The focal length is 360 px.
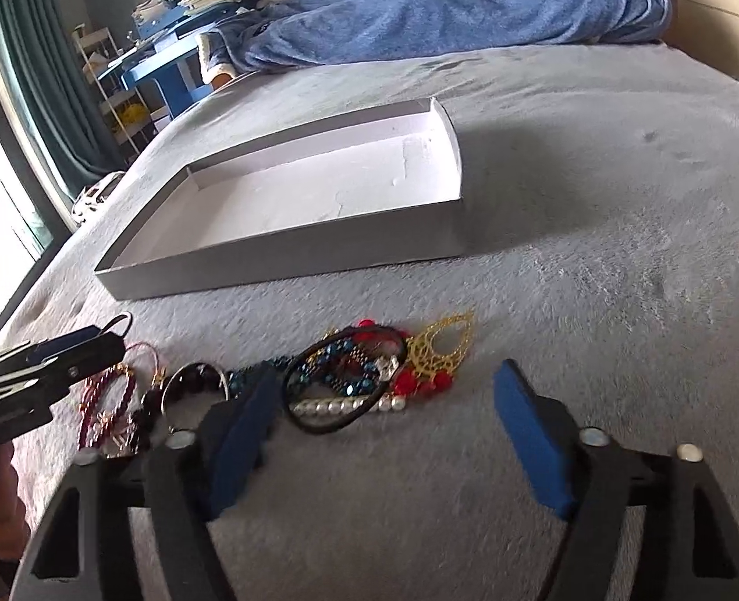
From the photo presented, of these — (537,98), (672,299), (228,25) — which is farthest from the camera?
(228,25)

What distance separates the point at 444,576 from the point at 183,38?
5.712 feet

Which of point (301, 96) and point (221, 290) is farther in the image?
point (301, 96)

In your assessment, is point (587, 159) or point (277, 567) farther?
point (587, 159)

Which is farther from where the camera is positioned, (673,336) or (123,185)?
(123,185)

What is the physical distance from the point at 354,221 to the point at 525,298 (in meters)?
0.10

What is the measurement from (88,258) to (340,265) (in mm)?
369

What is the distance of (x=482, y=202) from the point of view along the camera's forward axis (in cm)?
22.6

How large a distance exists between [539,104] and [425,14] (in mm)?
614

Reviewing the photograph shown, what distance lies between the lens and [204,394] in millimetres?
173

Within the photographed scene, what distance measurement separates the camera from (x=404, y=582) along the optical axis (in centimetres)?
9.3

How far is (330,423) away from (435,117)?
0.910 ft

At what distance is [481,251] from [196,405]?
17.7 cm

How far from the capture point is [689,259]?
0.472 feet

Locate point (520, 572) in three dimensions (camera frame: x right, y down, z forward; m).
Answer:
(0.048, 0.090, 0.084)

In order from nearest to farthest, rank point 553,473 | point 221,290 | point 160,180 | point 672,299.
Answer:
point 553,473
point 672,299
point 221,290
point 160,180

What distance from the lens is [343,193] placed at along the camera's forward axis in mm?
273

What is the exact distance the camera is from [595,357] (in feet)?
0.43

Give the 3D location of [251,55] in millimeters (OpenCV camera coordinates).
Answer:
(-356, -705, 827)

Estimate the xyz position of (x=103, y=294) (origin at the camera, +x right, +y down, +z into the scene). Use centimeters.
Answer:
(-26.5, -0.1, 28.5)

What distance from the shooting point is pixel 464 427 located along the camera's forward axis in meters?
0.13

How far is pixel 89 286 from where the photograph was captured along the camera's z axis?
12.07 inches

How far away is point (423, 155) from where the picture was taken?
28.3cm
